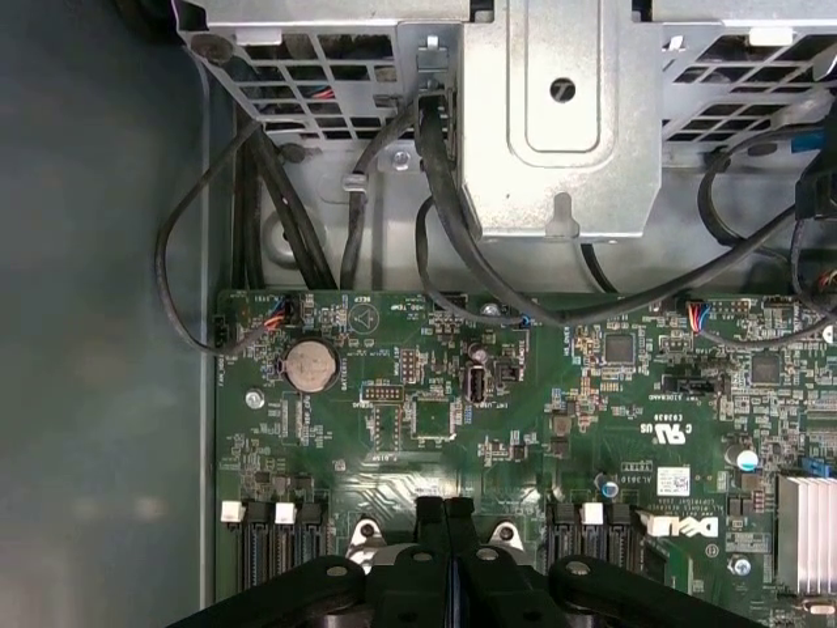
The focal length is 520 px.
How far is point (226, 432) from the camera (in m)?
0.21
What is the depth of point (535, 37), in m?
0.12
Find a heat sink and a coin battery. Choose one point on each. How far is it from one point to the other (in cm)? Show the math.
Heat sink: at (804, 530), depth ≈ 19.4 cm
Coin battery: at (311, 368), depth ≈ 20.3 cm
Gap across the image ≈ 19.7 cm
Depth gap = 20.3 - 19.4 = 0.9 cm
Straight-line distance = √(gap across the image² + depth gap²) = √(19.7² + 0.9²) = 19.7 cm
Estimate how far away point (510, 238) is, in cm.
12.8
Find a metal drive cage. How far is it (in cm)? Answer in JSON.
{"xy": [563, 118], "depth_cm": 12.5}
